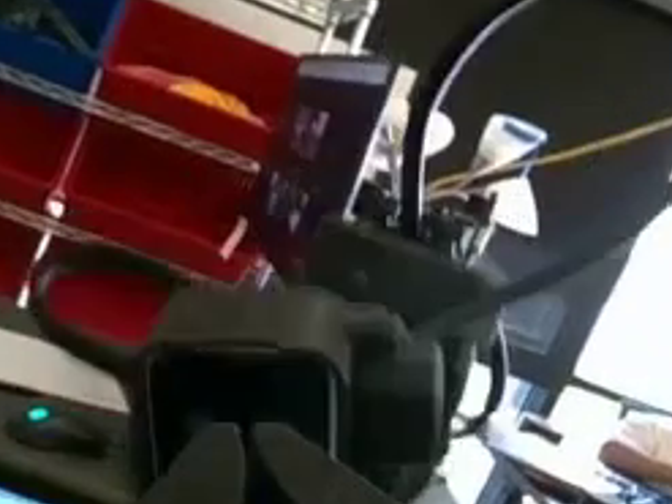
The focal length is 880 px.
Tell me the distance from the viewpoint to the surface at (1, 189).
approximately 232 centimetres
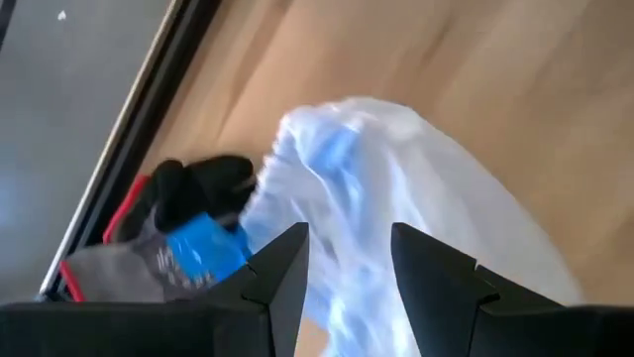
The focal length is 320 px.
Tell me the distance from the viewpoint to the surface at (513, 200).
approximately 20 centimetres
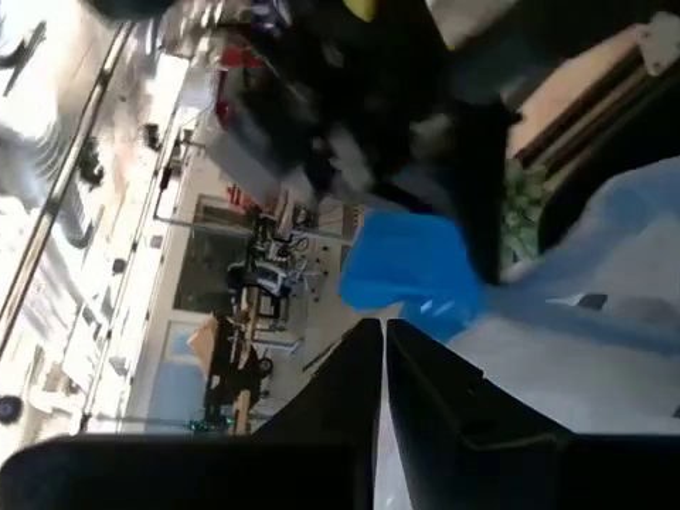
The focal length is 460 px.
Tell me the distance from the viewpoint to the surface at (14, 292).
approximately 294 centimetres
